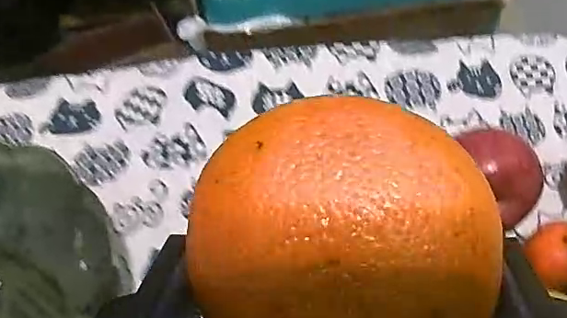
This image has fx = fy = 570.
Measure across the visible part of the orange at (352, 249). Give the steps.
True size ≈ 5.7 cm
Endpoints: (185, 249), (503, 249)
Apparent size = 503 − 185 = 318 px
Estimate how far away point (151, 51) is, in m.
0.739
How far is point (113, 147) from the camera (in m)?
0.352
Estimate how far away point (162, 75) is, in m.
0.393
